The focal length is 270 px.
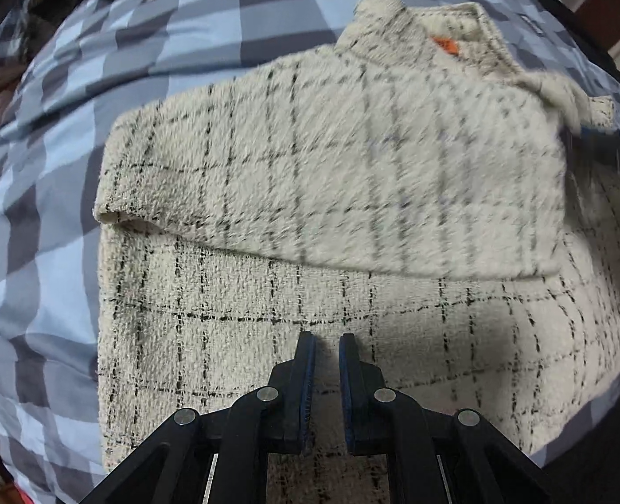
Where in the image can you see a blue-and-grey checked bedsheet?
(50, 210)

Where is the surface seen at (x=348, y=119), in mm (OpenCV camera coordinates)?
(18, -64, 120)

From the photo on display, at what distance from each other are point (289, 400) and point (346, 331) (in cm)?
4.6

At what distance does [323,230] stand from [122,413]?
0.14 m

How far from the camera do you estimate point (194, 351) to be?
4.72 inches

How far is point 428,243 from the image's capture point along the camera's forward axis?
0.12 m

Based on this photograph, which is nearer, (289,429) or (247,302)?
(289,429)

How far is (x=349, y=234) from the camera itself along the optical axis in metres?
0.12

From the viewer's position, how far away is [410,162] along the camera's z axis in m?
0.12

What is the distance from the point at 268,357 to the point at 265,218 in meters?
0.06

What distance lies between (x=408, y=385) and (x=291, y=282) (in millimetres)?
70

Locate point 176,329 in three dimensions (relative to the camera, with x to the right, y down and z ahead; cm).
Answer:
(-6.9, 3.8, 12.4)

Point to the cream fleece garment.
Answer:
(333, 170)

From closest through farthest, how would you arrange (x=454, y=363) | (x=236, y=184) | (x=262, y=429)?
(x=262, y=429) < (x=454, y=363) < (x=236, y=184)

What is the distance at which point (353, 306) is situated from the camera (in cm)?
11.9

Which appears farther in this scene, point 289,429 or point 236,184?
point 236,184

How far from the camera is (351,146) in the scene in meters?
0.12

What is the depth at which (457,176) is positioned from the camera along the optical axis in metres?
0.12

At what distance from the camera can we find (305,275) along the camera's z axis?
4.94 inches
